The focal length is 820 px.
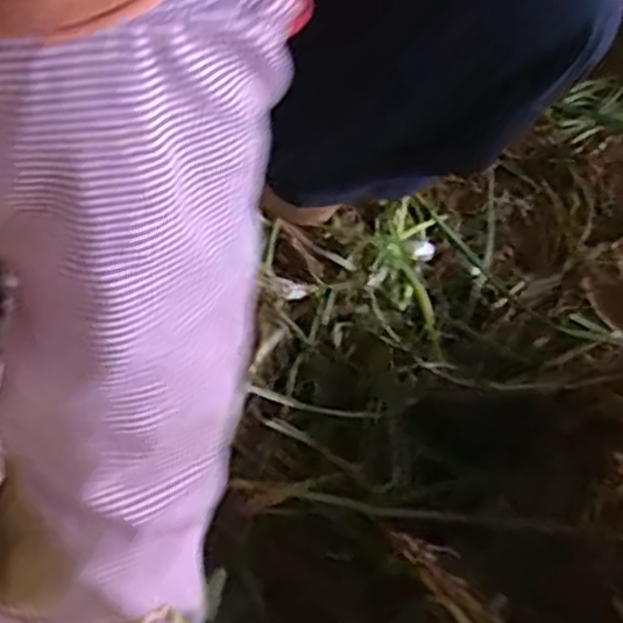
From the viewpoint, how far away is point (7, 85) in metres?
0.155

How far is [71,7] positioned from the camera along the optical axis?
0.141 metres

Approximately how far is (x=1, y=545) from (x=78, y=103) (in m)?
0.189

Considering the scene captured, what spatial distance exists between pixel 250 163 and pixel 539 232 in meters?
0.620

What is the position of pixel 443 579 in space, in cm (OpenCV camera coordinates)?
(6.5, 13.4, 47.6)

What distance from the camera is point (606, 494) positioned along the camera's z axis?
493 millimetres

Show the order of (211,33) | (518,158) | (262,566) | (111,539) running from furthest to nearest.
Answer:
(518,158)
(262,566)
(111,539)
(211,33)

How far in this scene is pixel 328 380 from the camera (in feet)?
2.076

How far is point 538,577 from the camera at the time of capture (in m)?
0.498

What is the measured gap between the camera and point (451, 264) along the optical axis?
72.4 centimetres

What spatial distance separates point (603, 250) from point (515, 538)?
38.3 centimetres

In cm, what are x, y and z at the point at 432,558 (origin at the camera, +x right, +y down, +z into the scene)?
(6.1, 12.5, 47.9)

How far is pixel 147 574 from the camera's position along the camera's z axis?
285mm

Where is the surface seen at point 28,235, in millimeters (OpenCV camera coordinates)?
(-68, -18, 190)

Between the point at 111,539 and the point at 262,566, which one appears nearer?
the point at 111,539

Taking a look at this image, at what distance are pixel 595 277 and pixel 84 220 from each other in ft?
2.235

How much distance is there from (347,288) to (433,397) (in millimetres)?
103

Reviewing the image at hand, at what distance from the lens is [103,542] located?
0.846 feet

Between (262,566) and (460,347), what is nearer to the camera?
(262,566)

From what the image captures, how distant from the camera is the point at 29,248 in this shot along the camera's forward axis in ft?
0.641

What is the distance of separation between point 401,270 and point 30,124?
52.6cm

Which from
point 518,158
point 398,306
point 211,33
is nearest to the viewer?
point 211,33
